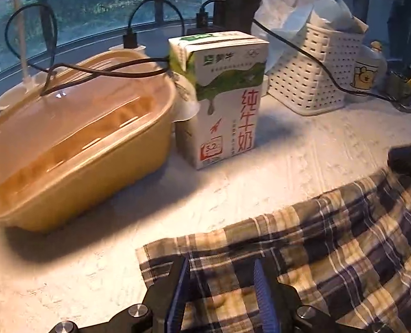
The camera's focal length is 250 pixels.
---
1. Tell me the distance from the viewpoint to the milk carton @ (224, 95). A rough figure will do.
about 18 centimeters
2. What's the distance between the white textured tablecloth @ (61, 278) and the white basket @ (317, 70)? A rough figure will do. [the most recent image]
about 30 centimeters
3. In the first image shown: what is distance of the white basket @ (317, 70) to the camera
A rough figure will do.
about 24 centimeters
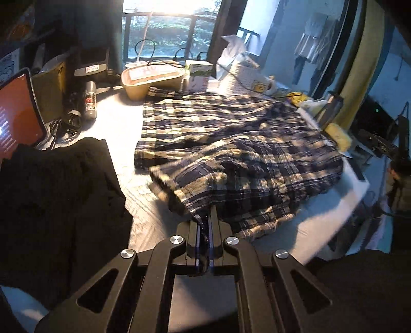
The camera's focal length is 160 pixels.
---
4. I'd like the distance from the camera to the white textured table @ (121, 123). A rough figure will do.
about 29 centimeters
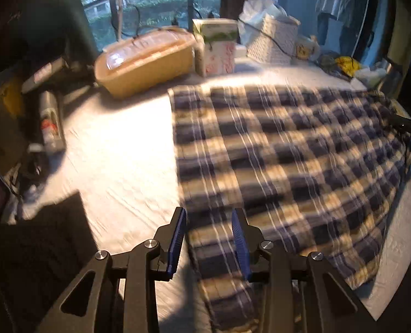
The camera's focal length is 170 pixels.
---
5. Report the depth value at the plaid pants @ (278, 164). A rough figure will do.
about 15 centimeters
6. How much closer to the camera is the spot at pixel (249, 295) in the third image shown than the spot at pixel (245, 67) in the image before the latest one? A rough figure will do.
33 centimeters
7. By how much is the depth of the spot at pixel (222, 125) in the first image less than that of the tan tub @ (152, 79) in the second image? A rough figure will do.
13 centimeters
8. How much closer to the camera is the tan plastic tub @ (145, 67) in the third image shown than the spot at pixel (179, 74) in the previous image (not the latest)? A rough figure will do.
16 centimeters
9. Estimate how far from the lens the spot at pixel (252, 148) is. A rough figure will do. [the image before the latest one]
about 22 centimeters
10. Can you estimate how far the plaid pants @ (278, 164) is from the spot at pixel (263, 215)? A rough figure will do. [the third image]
about 5 centimeters
